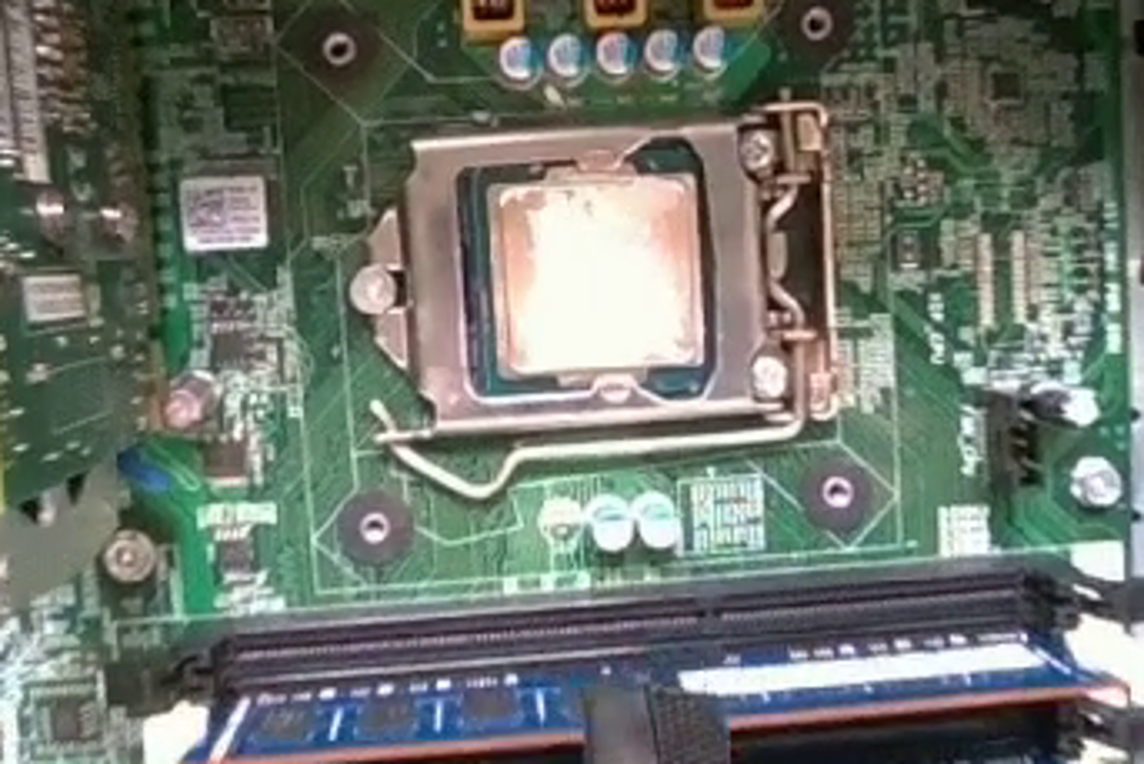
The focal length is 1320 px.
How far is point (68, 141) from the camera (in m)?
0.166
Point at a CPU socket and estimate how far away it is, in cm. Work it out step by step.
Position in the image: (561, 281)
Endpoints: (366, 315), (827, 267)
Apparent size = √((827 − 366)² + (315 − 267)²) = 463 px
Real size ≈ 7.3 cm
Distance from the camera = focal length × real size / apparent size = 1320 × 7.3 / 463 = 20.8 cm
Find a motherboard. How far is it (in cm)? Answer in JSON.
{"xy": [265, 98], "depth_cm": 20.5}
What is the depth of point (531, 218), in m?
0.204
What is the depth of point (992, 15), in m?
0.210
